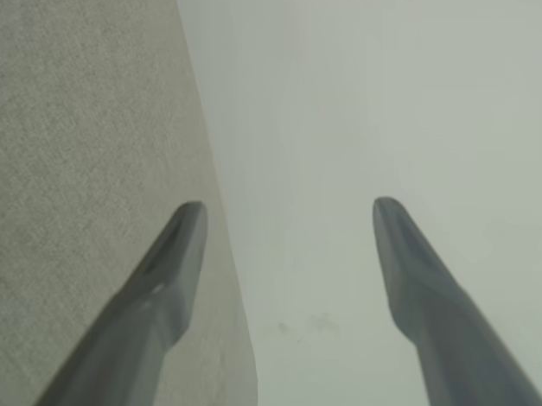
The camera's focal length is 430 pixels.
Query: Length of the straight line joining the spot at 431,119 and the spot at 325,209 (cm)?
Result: Approximately 24.5 cm.
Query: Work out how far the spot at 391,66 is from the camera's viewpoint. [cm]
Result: Approximately 58.6 cm.
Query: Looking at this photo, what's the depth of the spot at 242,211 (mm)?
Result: Approximately 790 mm.
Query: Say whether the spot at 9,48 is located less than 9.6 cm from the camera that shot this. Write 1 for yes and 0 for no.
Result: 0
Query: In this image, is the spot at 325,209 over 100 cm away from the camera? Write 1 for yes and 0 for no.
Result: 0
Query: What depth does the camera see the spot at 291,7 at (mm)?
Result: Approximately 557 mm.
